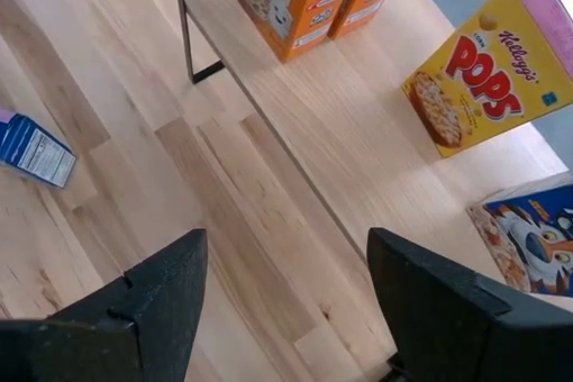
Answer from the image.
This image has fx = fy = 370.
the cereal box at (521,62) lateral position vs fingertips - Right: 13.9 centimeters
the orange box at (291,5) distance (gripper tips) - 18.9 centimeters
the cereal box at (521,62) forward offset from the fingertips along the approach axis - 11.9 centimeters
